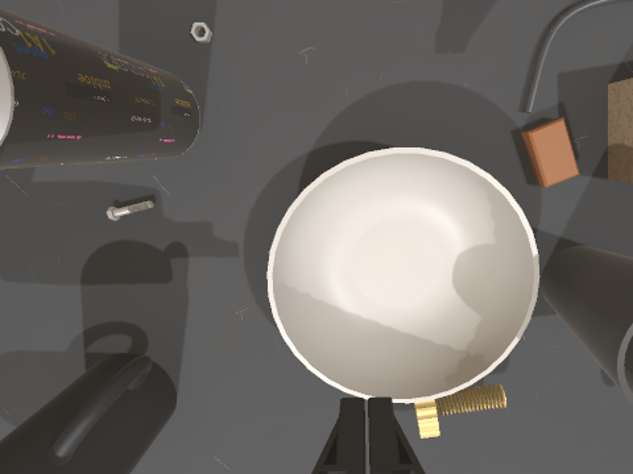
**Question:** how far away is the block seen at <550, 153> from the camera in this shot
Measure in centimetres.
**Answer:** around 20.6 centimeters

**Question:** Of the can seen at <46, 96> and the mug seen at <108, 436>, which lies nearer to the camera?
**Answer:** the can

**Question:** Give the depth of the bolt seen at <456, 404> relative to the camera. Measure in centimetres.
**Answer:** around 24.0 centimeters

